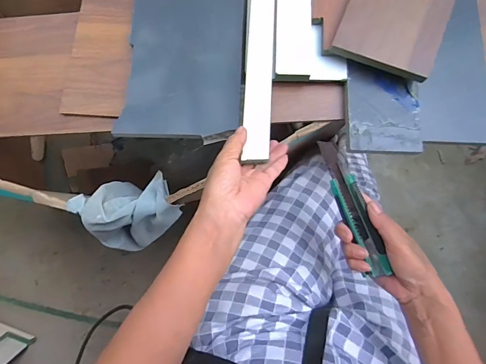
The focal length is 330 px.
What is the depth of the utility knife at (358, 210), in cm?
39.9
